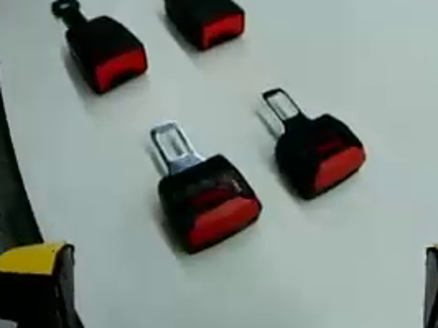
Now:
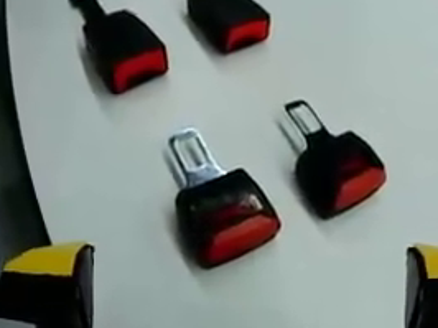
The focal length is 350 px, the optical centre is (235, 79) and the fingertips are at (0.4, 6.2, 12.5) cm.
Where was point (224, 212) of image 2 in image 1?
[204, 196]
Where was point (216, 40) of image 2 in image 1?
[193, 38]
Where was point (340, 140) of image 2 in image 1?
[317, 123]
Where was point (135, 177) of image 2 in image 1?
[120, 169]
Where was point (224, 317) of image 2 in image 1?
[211, 300]
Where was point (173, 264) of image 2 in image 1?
[159, 250]
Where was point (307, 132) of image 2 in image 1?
[284, 118]
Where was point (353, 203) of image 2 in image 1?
[333, 183]
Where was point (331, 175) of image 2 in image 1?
[310, 156]
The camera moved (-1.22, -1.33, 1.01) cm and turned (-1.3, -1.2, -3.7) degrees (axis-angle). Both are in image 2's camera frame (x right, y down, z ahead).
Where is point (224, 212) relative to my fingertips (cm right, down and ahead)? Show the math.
In image 1: (204, 196)
Lens distortion: too large to triangulate
Depth by eye: about 18.5 cm
Right of the camera: about -0.6 cm
Down from the camera: about 7.4 cm
Offset = (right, down, depth) - fingertips = (-0.6, 7.4, 18.5) - (0.4, 6.2, 12.5) = (-1.0, 1.2, 6.0) cm
Would closing now pinch that exact spot? no
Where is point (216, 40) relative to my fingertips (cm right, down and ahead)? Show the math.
In image 1: (193, 38)
Lens distortion: small
With the camera's turn undone = (193, 38) rotated by (1.3, 1.2, 3.7) degrees = (203, 28)
Shift in x = 203 - 216 = -13 px
Pixels from centre = 203 - 235 = -32 px
Depth = (focal length * move right - pixels from centre * move ahead) / shift = (350 * (-1.22) - (-32) * 1.01) / (-13) = (-427 - (-32.32)) / (-13) = -394.68 / (-13) = 30.4 cm
Right of the camera = (x - centre x) * depth / focal length = (216 - 235) * 30.4 / 350 = -1.7 cm
Down from the camera = (y - centre y) * depth / focal length = (40 - 79) * 30.4 / 350 = -3.4 cm
Offset = (right, down, depth) - fingertips = (-1.7, -3.4, 30.4) - (0.4, 6.2, 12.5) = (-2.1, -9.6, 17.9) cm
Would closing now pinch that exact spot? no
